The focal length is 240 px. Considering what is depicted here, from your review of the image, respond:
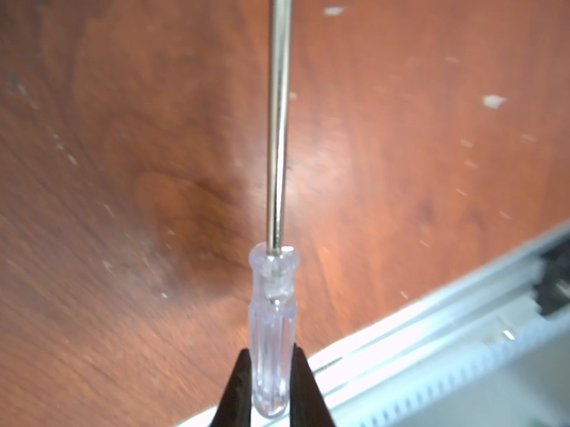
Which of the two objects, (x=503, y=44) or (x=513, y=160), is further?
(x=513, y=160)

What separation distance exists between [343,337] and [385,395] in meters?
0.090

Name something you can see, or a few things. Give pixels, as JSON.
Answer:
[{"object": "screwdriver", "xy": [273, 315]}]

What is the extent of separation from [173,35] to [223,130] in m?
0.029

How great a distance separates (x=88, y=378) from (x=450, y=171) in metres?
0.206

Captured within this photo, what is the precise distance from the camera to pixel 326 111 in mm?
95

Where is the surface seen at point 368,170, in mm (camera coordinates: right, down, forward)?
(38, -18, 112)

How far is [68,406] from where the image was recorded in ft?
0.380

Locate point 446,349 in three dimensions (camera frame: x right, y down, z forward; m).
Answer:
(0.131, 0.104, 0.200)

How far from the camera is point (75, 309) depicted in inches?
3.79

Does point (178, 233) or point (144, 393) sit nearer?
point (178, 233)

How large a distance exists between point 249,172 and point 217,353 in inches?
3.83

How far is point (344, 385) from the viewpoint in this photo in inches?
7.11

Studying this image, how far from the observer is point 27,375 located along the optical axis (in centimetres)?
10.2

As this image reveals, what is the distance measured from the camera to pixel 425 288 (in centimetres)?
16.2

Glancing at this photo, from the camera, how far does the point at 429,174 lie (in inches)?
4.88

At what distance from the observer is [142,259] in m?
0.096

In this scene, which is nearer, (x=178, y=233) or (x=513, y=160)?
(x=178, y=233)
